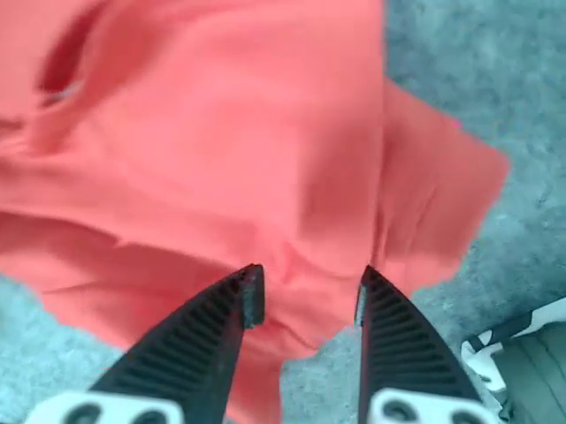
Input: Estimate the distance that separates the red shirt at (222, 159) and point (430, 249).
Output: Roughly 8.5 cm.
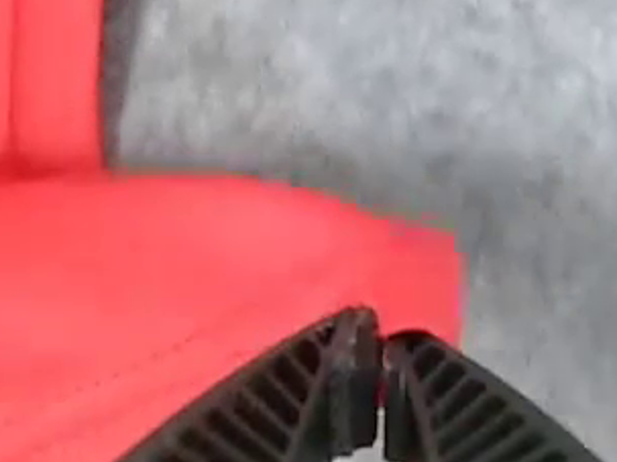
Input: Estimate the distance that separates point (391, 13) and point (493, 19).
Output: Roughly 2.3 cm.
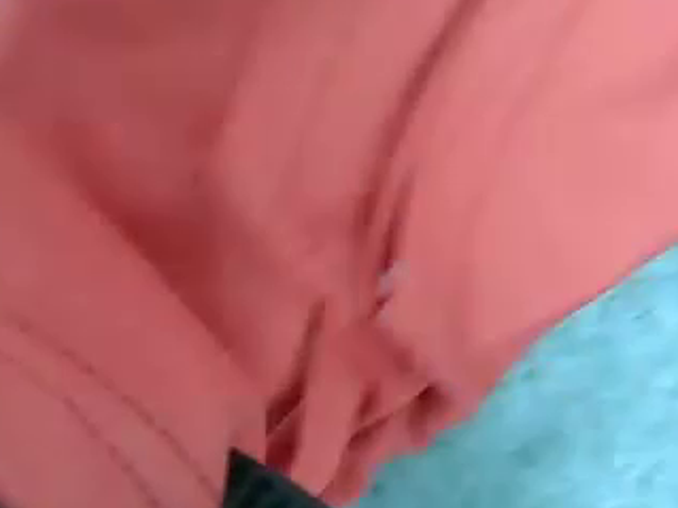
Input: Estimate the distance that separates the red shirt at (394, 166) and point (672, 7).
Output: Roughly 5.1 cm.
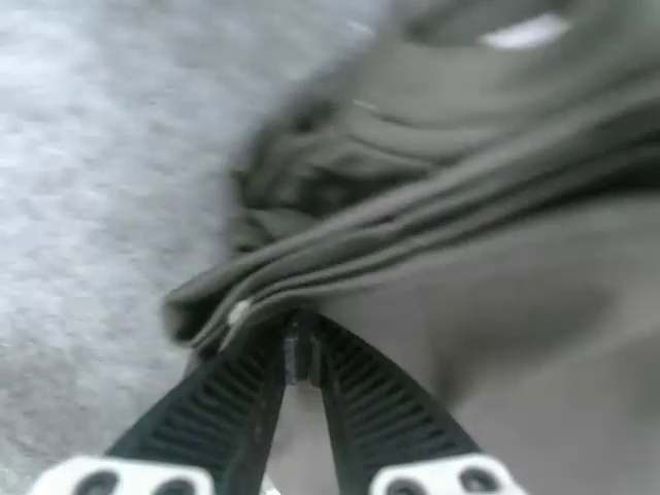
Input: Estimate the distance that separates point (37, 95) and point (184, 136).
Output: Roughly 3.9 cm.
